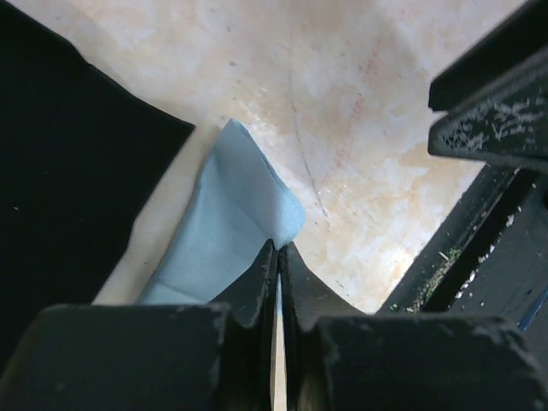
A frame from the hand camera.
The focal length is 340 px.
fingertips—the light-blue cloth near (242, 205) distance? Around 2.8 cm to the light-blue cloth.
